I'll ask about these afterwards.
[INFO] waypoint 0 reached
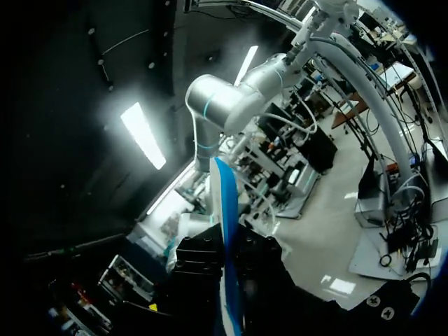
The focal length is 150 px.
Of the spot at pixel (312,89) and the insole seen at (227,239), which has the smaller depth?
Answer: The insole seen at (227,239)
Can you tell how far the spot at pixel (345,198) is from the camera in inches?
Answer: Around 44.2 inches
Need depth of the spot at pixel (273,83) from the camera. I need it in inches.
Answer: Around 15.2 inches
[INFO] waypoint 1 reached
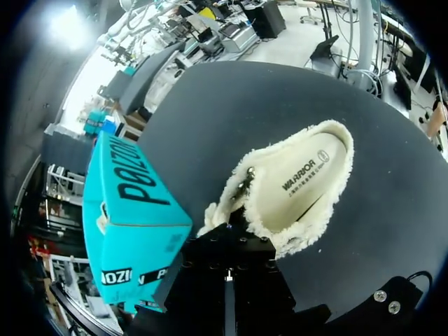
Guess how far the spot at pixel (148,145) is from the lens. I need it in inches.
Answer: Around 16.3 inches
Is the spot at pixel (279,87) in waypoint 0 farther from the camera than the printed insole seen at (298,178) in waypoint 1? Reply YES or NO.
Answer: YES
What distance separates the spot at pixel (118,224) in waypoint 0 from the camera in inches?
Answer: Around 156.4 inches
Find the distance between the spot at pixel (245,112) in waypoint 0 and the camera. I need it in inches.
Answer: Around 13.4 inches
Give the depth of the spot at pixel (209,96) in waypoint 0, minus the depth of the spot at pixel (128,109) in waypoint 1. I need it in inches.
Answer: -19.7 inches
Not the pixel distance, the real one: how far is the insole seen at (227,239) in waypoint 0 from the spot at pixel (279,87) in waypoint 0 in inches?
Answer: Around 18.8 inches
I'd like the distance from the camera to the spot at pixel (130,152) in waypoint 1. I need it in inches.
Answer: Around 13.9 inches
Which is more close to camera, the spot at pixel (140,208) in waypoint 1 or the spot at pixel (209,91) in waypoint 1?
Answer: The spot at pixel (140,208) in waypoint 1
